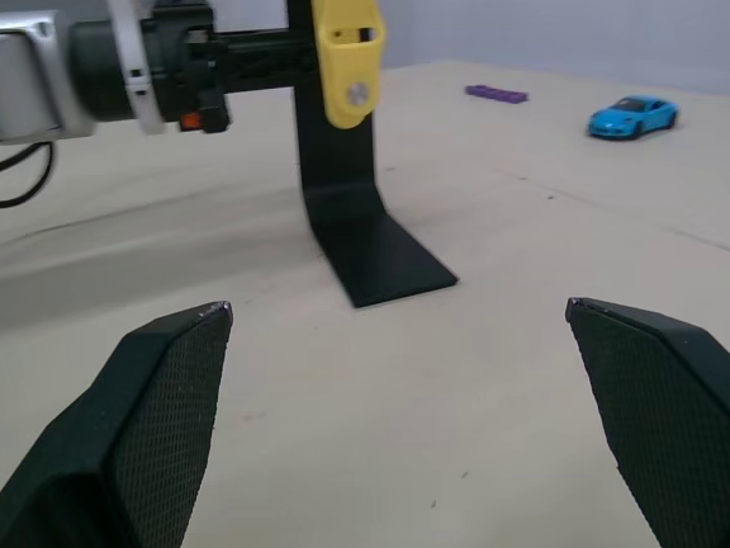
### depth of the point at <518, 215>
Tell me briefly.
From the viewpoint of this photo, the point at <518, 215> is 317 mm away.

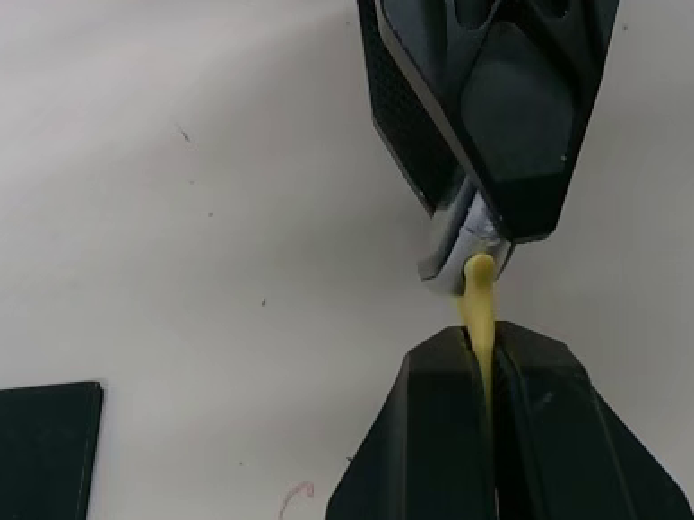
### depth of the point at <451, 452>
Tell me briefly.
From the viewpoint of this photo, the point at <451, 452> is 65 mm away.

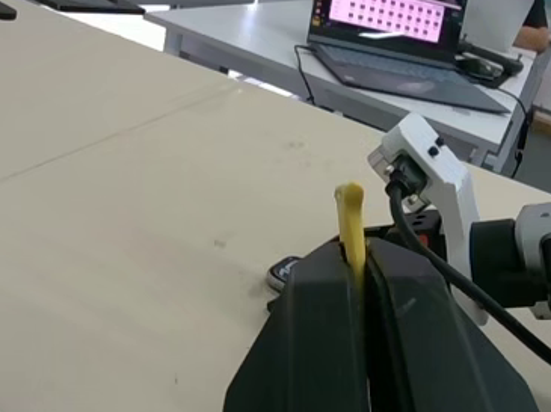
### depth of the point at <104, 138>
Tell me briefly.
From the viewpoint of this photo, the point at <104, 138> is 506 mm away.

